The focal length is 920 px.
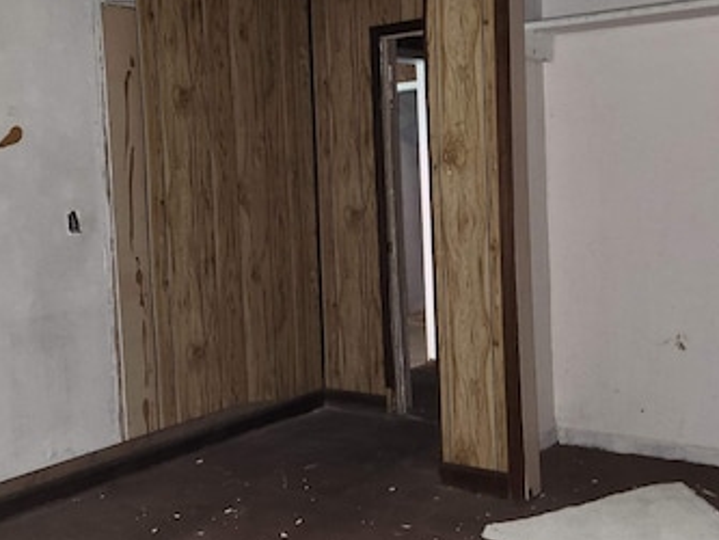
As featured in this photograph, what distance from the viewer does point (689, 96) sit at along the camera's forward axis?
14.4ft

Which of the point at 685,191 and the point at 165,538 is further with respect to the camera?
the point at 685,191

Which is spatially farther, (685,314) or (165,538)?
(685,314)

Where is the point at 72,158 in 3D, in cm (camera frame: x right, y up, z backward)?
(-133, 52, -417)

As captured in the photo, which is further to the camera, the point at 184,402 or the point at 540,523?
the point at 184,402

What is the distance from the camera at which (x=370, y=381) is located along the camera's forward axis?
5.59 meters

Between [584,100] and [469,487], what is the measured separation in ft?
6.57

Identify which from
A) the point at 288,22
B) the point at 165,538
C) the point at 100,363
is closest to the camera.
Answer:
the point at 165,538

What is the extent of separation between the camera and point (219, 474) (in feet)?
14.7

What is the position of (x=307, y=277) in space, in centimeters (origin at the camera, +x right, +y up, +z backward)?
(-32, -4, -565)

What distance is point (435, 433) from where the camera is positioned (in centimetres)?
506

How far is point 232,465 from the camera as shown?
4622mm

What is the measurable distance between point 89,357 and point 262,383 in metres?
1.30

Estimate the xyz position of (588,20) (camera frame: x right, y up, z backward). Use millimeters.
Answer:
(1076, 1178, -4343)

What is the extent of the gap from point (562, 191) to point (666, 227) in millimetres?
552

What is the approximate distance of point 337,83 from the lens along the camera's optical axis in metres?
5.49

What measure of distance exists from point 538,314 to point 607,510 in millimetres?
1170

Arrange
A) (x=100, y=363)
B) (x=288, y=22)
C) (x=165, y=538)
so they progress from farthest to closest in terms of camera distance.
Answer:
(x=288, y=22), (x=100, y=363), (x=165, y=538)

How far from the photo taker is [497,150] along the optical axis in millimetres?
3857

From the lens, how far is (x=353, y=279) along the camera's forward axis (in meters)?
5.59

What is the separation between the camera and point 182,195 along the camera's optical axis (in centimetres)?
477

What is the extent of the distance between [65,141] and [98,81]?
36cm

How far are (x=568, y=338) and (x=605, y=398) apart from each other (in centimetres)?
35
